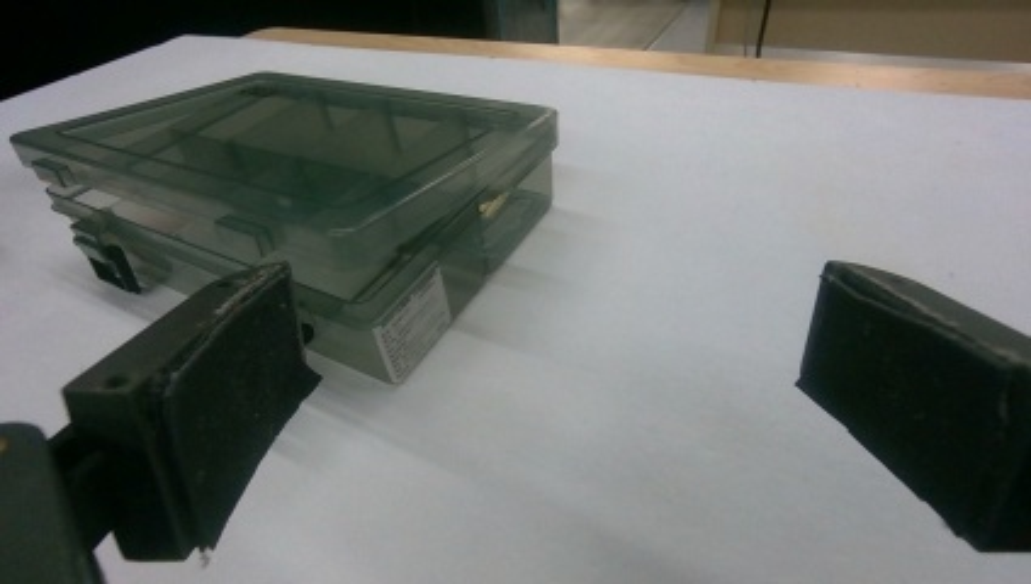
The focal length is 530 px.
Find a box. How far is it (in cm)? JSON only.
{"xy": [183, 178], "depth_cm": 18.6}
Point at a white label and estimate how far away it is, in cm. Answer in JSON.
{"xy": [409, 334], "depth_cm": 18.3}
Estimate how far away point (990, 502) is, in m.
0.061
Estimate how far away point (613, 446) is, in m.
0.163
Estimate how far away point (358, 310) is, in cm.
16.3
